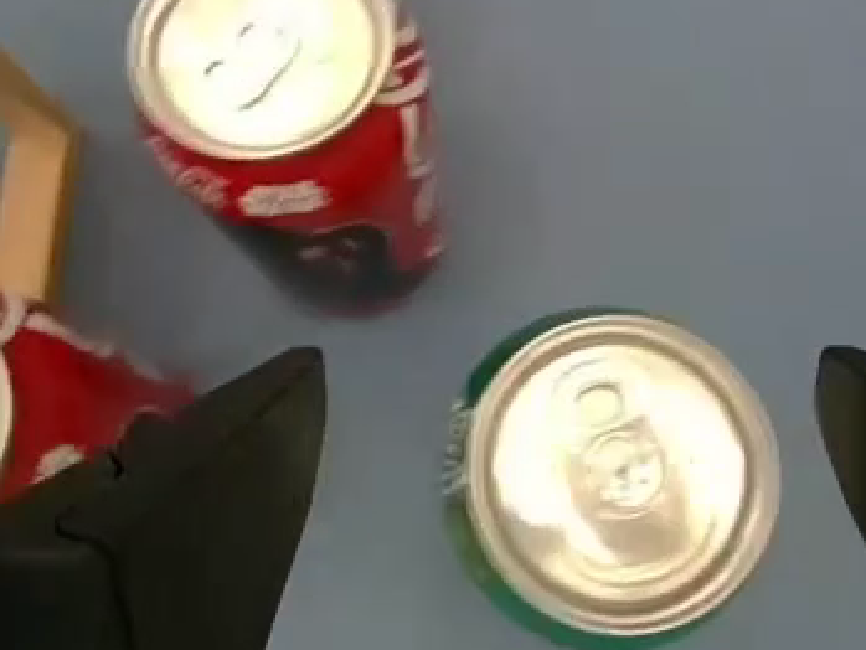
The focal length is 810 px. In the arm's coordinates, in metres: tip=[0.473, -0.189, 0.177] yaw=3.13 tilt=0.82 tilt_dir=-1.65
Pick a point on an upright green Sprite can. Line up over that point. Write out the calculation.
Upright green Sprite can: at (614, 472)
Where the gripper would land: (543, 442)
Gap right in the image ≈ 0.012 m
Gap up in the image ≈ -0.005 m
Image right, in the arm's axes = (cos(yaw), sin(yaw)) = (cos(3.13), sin(3.13)) = (-1.000, 0.012)
Image up, in the arm's axes = (-sin(yaw), cos(yaw)) = (-0.012, -1.000)
Move = gap right * image right + gap up * image up = 0.012 * (-1.000, 0.012) + (-0.005) * (-0.012, -1.000) = (-0.012, 0.005) m
New position = tip + move = (0.473, -0.189) + (-0.012, 0.005) = (0.461, -0.184) m
Length of the move = sqrt((-0.012)^2 + 0.005^2) = 0.013 m
Lined up already (within 0.02 m)? 0.013 < 0.02, so yes
